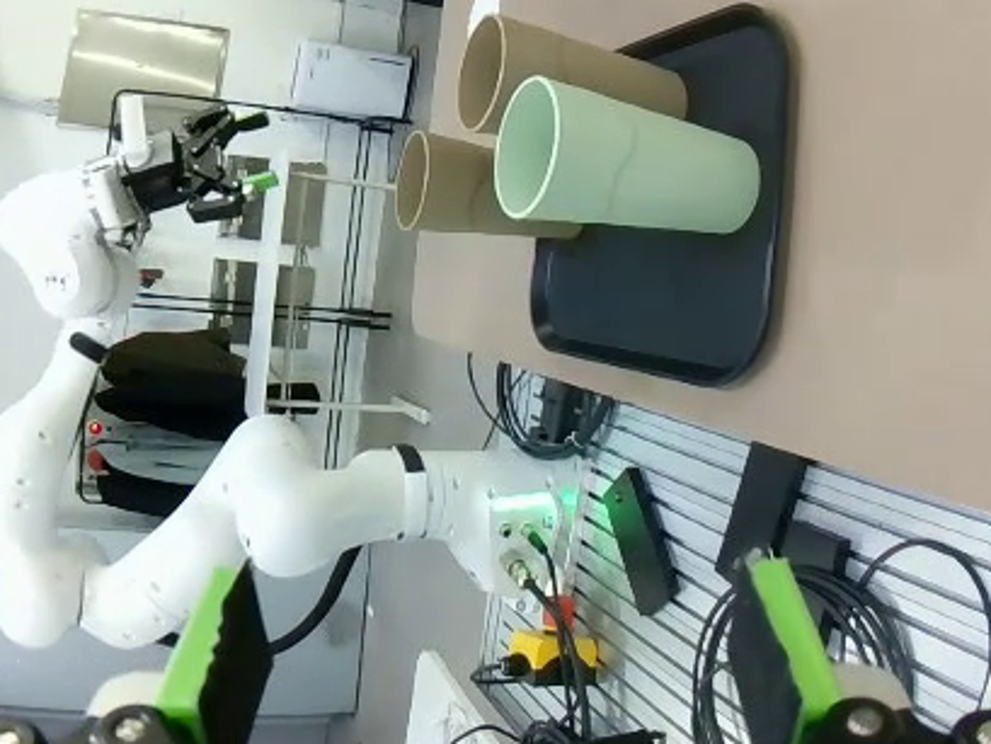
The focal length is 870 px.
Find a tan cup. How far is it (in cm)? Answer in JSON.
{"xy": [507, 54], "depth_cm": 55.6}
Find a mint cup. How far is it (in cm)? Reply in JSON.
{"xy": [594, 158], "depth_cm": 48.4}
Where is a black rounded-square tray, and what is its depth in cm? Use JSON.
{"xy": [669, 304], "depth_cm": 63.2}
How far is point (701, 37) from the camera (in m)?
0.60
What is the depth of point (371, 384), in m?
4.48
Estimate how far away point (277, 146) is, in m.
4.40
